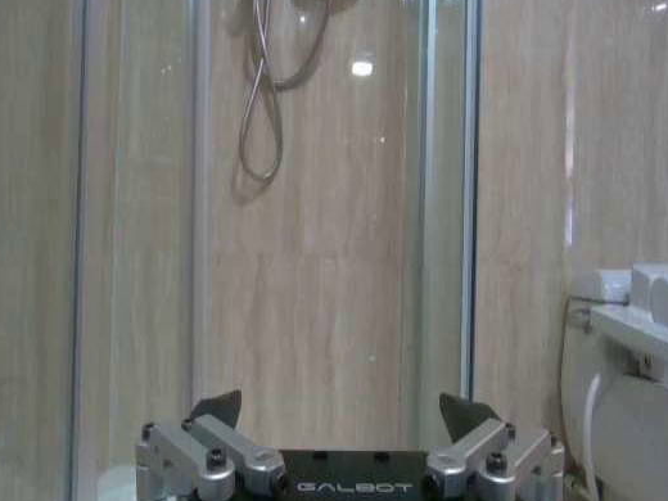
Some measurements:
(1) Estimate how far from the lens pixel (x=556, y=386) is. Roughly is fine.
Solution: About 1.14 meters from the camera.
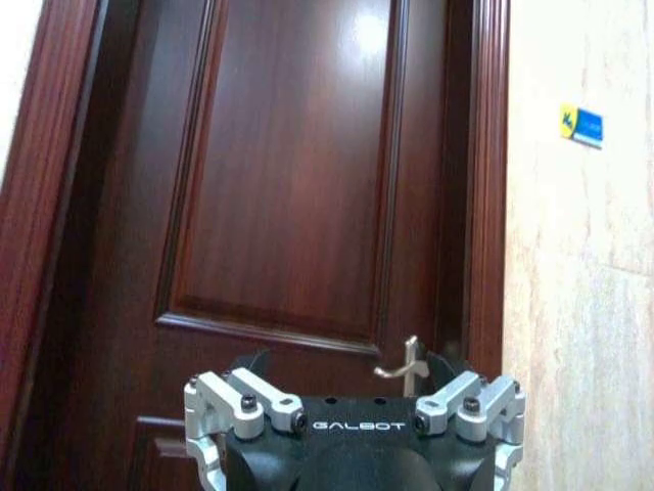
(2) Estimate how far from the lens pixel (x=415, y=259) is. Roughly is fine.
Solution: About 0.74 meters from the camera.
